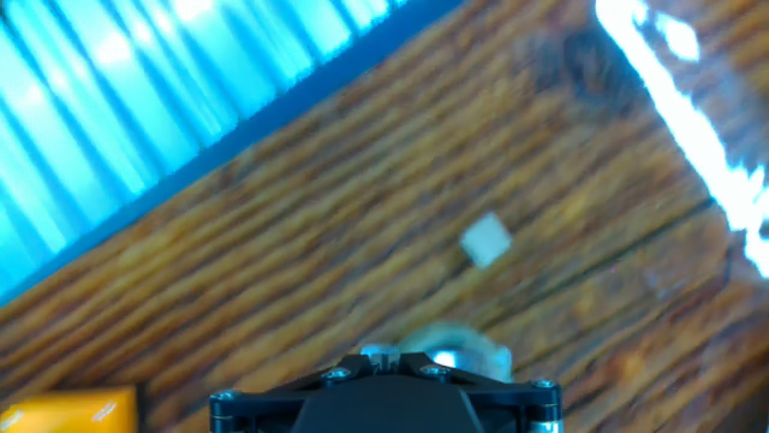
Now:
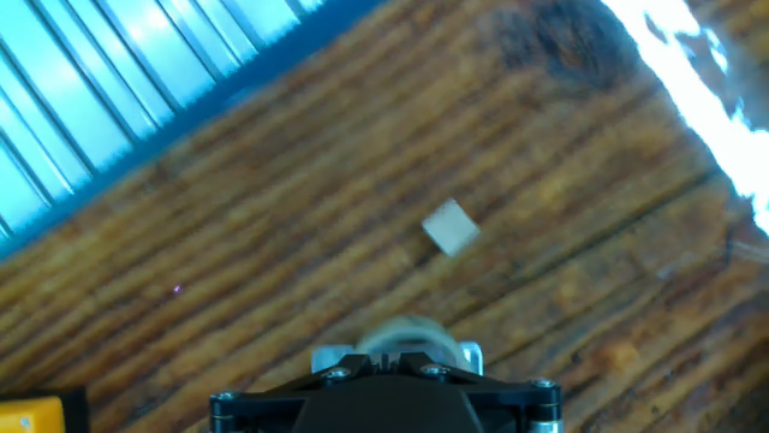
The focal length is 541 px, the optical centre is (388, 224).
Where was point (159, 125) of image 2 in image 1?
[226, 140]
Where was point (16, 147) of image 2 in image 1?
[93, 154]
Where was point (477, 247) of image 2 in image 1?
[507, 260]
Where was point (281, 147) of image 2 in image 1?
[336, 163]
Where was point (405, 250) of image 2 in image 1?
[442, 262]
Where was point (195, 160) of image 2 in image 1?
[257, 172]
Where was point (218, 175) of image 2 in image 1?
[278, 186]
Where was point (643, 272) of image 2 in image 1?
[653, 289]
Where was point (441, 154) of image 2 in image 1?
[478, 175]
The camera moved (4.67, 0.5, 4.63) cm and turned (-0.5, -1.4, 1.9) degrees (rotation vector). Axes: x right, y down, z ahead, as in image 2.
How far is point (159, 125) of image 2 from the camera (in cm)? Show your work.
In image 1: (226, 140)
Lens distortion: small
Without the rotation = (226, 140) rotated by (0.5, 1.4, -1.9) degrees = (237, 141)
Parallax in x = 237 - 159 = 78 px
Pixels from centre = 237 - 388 = -151 px
Depth = (focal length * move right - pixels from centre * move ahead) / parallax = (541 * 4.67 - (-151) * 4.63) / 78 = (2526.47 - (-699.13)) / 78 = 3225.6 / 78 = 41.4 cm
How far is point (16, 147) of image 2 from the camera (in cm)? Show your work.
In image 1: (93, 154)
Lens distortion: small
Without the rotation = (93, 154) rotated by (0.5, 1.4, -1.9) degrees = (107, 160)
Parallax in x = 107 - 16 = 91 px
Pixels from centre = 107 - 388 = -281 px
Depth = (focal length * move right - pixels from centre * move ahead) / parallax = (541 * 4.67 - (-281) * 4.63) / 91 = (2526.47 - (-1301.03)) / 91 = 3827.5 / 91 = 42.1 cm
